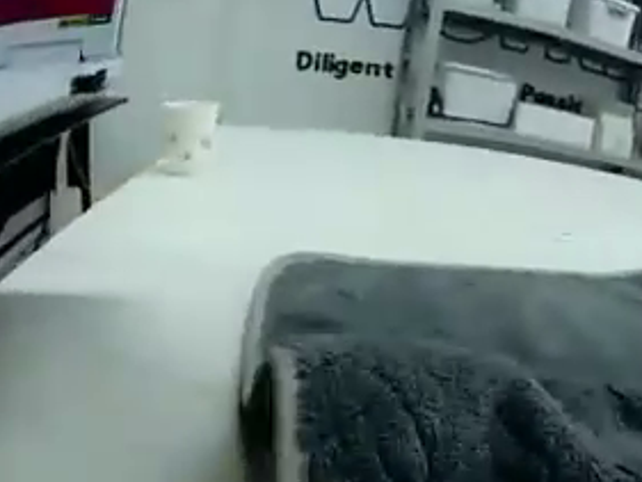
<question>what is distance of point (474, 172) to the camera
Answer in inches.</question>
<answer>29 in</answer>
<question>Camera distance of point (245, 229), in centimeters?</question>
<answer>40 cm</answer>
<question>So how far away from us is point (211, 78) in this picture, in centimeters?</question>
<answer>249 cm</answer>
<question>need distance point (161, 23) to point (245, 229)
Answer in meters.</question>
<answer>2.37 m</answer>
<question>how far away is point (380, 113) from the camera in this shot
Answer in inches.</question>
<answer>104 in</answer>
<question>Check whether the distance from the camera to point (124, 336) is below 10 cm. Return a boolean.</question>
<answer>False</answer>
